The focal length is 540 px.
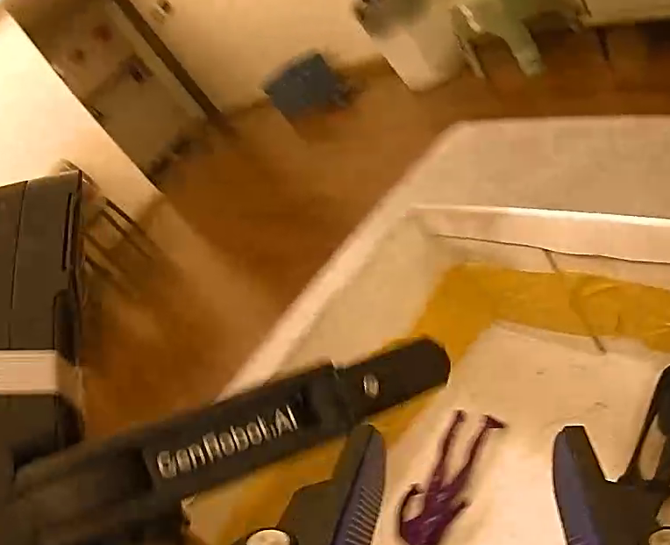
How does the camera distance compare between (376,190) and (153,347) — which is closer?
(376,190)

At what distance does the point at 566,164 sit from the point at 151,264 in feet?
9.735

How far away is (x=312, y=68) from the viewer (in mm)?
3099

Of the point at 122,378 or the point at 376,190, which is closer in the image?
the point at 376,190

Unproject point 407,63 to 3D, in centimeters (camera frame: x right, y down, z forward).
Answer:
(27.3, -88.5, 216.0)

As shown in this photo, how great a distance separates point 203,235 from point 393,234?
256.7 centimetres

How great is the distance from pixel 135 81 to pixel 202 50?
1100 mm

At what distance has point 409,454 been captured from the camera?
338 mm

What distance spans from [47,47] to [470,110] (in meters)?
4.613

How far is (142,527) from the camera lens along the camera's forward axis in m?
0.092

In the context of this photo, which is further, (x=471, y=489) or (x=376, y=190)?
(x=376, y=190)

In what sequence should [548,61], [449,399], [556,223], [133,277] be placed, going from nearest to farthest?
1. [556,223]
2. [449,399]
3. [548,61]
4. [133,277]

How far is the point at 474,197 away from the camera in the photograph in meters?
0.515

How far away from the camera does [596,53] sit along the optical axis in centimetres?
153.2

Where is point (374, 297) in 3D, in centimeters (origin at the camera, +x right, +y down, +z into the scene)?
(2.3, 1.4, 31.3)

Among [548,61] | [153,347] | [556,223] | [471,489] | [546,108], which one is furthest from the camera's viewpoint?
[153,347]

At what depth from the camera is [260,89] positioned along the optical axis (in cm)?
411.9

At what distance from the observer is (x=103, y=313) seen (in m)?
3.208

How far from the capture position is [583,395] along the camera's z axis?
28.6 cm

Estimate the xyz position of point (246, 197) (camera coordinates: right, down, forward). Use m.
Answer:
(-0.456, -0.379, 2.713)

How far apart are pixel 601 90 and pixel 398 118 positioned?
37.17 inches

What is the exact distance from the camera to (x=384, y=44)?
7.012 ft

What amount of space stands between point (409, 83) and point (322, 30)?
99.1cm
